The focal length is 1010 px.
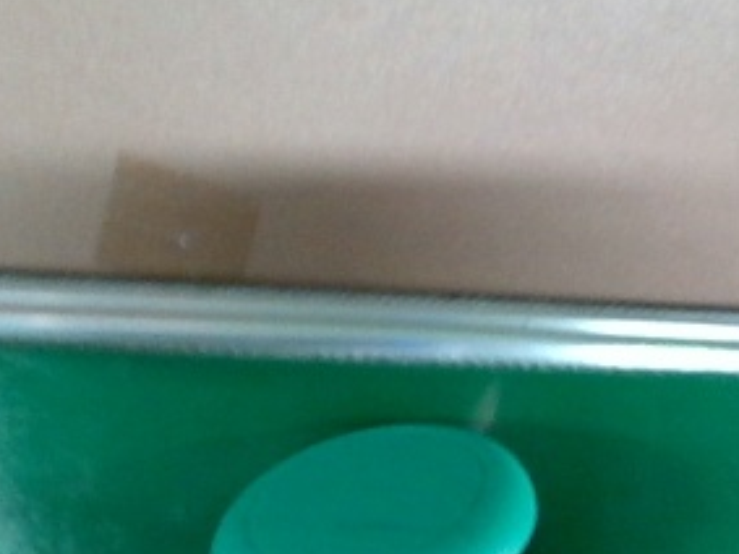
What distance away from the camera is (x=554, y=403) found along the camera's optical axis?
13.9cm

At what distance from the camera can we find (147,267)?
0.700 feet

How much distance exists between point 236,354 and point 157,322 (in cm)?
1.2

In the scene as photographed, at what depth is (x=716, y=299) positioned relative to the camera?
0.664 feet

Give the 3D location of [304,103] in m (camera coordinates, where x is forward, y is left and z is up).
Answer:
(0.203, 0.012, 0.034)

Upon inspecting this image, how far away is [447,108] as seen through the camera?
0.20m

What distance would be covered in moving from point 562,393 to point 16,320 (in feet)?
0.24

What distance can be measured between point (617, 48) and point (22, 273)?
0.417 feet

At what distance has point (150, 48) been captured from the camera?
8.02 inches

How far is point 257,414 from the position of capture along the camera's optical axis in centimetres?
14.2

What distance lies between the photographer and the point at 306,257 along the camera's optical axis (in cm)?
21.0

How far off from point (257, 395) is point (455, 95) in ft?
0.28

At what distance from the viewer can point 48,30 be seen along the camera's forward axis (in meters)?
0.20

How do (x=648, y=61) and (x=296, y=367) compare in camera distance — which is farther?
(x=648, y=61)

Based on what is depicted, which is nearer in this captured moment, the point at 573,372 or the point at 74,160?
the point at 573,372

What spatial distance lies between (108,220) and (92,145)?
0.01 m

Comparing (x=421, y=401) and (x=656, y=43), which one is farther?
(x=656, y=43)

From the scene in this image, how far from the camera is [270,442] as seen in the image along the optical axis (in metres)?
0.14

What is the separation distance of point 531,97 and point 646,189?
30mm

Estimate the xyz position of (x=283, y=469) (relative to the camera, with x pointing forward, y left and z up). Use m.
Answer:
(0.138, 0.011, -0.026)

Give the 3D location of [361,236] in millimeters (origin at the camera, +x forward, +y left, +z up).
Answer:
(207, 1, 8)
